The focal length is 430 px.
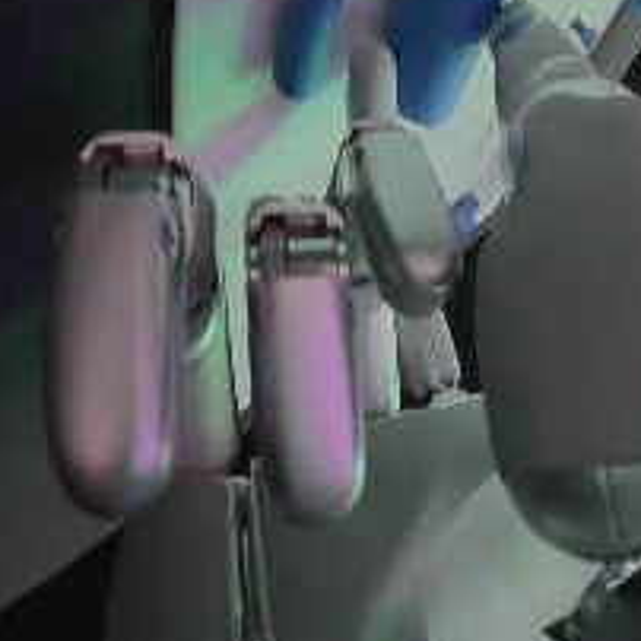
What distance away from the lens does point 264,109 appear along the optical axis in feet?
0.430

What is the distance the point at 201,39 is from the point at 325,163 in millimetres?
82

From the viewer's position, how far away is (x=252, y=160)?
14.6cm

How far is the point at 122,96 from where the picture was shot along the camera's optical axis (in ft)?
0.337

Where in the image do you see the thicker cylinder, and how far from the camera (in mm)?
(449, 1), 101 mm

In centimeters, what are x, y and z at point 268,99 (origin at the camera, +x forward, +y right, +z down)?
(12.9, -1.8, -5.3)

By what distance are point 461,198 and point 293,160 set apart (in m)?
0.225

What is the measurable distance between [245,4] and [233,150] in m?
0.044

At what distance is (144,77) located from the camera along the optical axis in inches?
4.03

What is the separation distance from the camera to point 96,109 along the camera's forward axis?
10.1 centimetres

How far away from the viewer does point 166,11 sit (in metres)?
0.092

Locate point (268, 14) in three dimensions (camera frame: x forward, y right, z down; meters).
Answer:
(0.104, -0.018, -0.063)

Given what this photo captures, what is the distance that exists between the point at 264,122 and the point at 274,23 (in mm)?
31

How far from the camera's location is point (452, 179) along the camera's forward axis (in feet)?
0.955

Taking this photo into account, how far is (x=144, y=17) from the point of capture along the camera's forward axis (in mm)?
90
